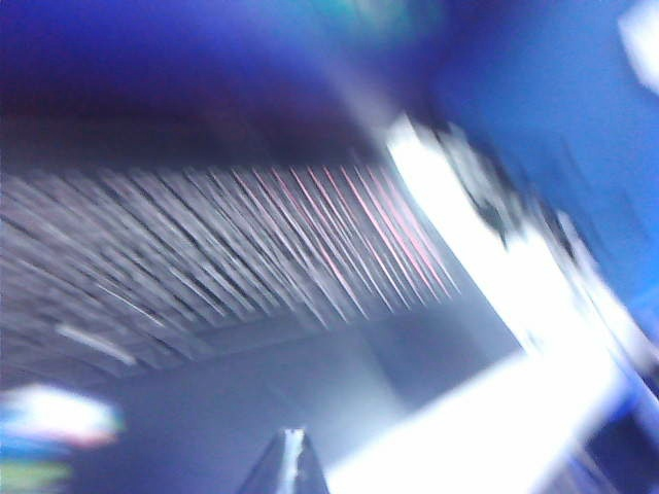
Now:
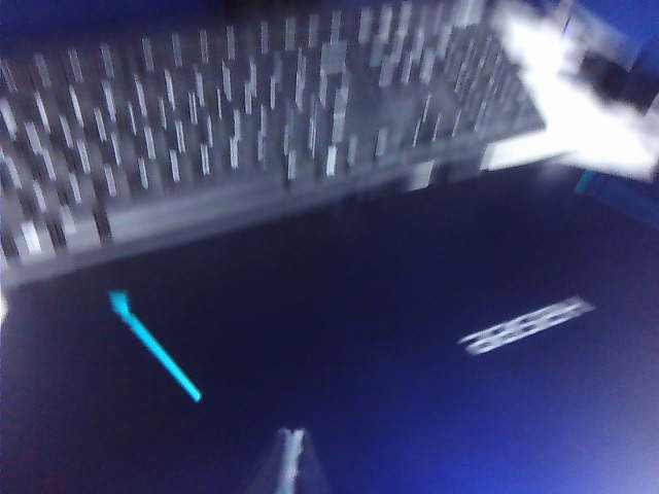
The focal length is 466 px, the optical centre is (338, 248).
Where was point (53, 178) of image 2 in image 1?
out of view
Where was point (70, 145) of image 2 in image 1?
out of view
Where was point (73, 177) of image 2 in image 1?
out of view
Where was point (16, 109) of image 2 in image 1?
out of view
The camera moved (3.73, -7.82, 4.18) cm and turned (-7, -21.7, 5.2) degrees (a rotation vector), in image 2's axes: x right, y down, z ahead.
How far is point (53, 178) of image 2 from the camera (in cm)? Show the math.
In image 1: out of view, so can't triangulate
Depth ≈ 26.0 cm
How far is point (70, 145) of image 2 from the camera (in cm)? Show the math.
In image 1: out of view, so can't triangulate
Depth ≈ 26.9 cm
